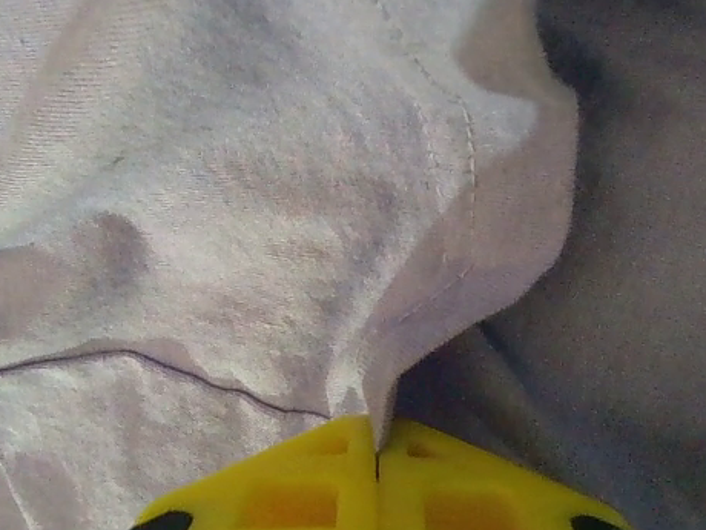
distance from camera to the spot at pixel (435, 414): 11.1 cm
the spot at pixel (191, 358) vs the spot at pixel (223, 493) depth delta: 6.0 cm
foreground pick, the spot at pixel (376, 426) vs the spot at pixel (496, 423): the spot at pixel (376, 426)
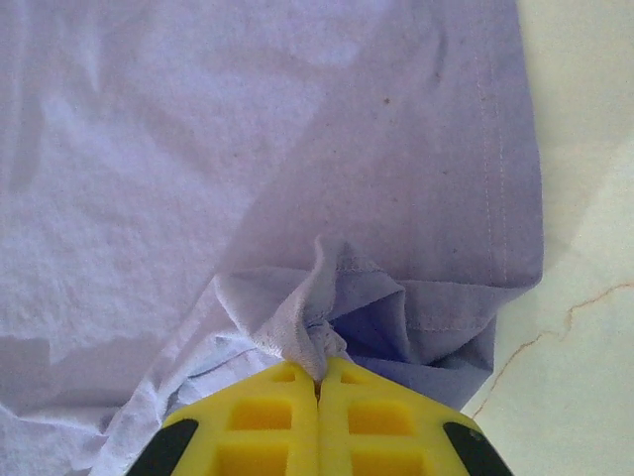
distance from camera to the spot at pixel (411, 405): 7.0 cm
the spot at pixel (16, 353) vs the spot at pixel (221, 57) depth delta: 6.6 cm
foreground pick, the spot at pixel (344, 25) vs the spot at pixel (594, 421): the spot at pixel (594, 421)
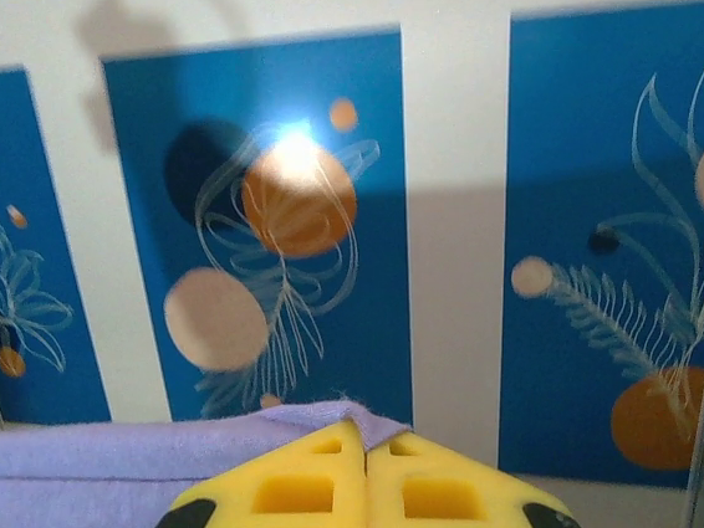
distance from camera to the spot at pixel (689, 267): 57.6 cm
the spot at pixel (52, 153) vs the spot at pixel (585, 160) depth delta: 16.8 cm
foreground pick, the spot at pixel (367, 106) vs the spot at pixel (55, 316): the spot at pixel (367, 106)
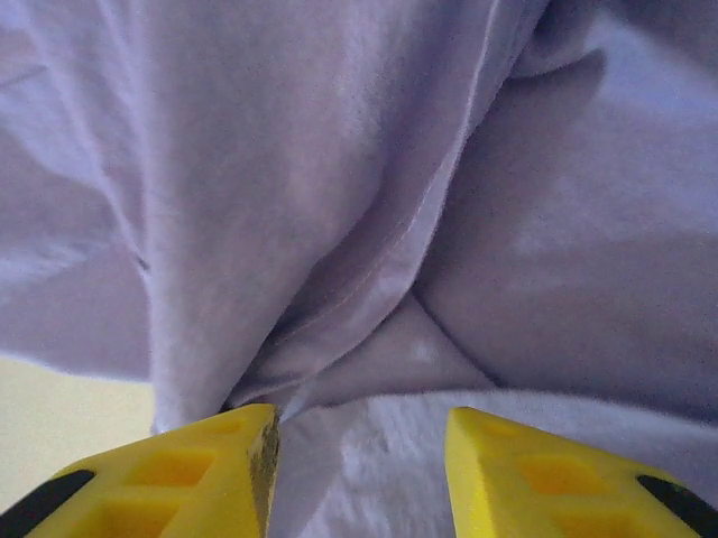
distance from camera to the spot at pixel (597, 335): 11.0 cm
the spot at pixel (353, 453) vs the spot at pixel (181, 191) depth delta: 3.7 cm
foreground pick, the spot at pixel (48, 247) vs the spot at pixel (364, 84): the spot at pixel (364, 84)
